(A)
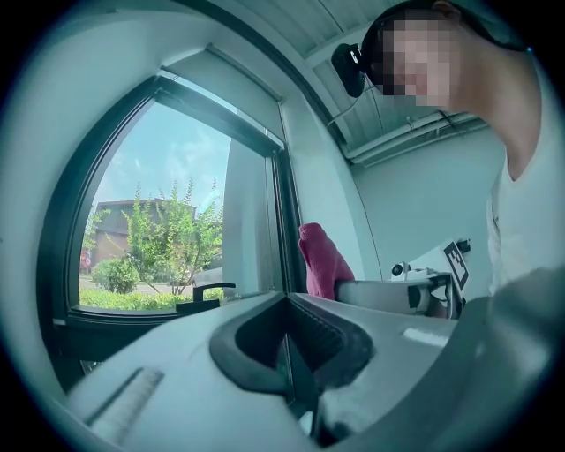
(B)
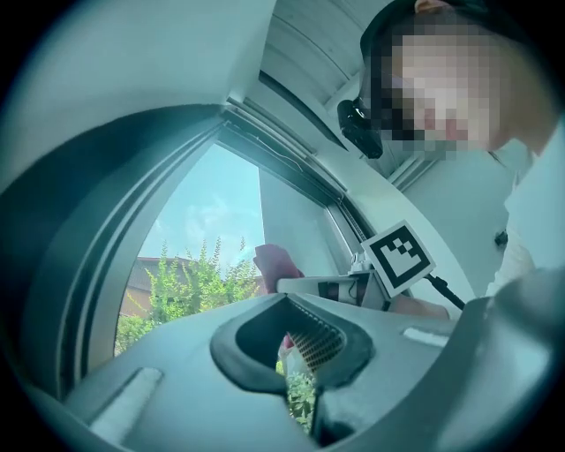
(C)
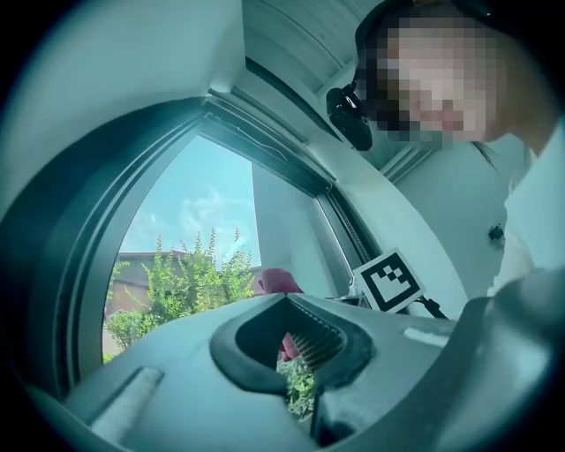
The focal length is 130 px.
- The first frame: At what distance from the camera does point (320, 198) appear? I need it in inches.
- Around 22.3 inches
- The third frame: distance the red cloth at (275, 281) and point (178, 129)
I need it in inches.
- Around 13.5 inches
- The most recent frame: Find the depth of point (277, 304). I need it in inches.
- Around 3.5 inches
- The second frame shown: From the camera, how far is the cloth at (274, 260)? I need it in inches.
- Around 7.8 inches
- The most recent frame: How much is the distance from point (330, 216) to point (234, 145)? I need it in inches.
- Around 21.3 inches
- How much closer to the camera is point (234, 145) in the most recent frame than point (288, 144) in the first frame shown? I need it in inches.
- 11.8 inches
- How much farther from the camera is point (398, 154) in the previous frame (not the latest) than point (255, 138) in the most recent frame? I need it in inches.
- 45.8 inches
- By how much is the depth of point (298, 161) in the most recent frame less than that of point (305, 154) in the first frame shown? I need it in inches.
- 4.1 inches
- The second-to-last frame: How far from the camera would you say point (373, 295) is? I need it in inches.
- Around 4.3 inches
